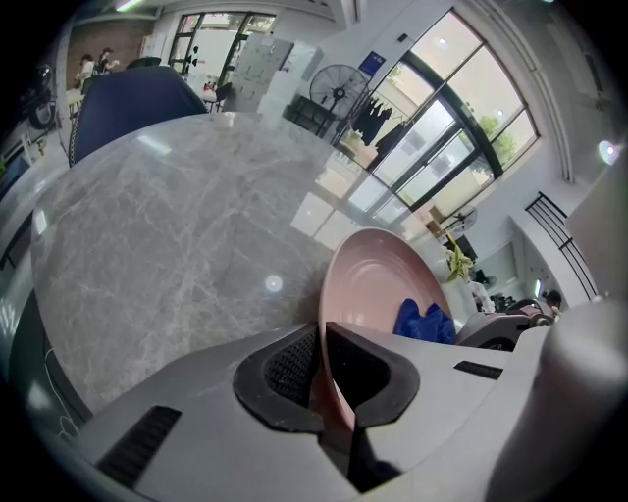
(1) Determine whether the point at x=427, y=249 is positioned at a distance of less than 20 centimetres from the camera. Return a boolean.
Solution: false
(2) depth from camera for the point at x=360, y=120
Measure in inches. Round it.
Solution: It's 83 inches away.
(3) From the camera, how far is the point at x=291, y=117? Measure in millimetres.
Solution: The camera is 2192 millimetres from the point at x=291, y=117.
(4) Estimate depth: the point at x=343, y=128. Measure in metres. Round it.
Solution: Close to 2.14 metres.
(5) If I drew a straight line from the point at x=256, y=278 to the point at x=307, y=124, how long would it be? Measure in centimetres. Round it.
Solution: ~324 centimetres
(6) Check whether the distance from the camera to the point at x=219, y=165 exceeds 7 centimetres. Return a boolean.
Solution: true
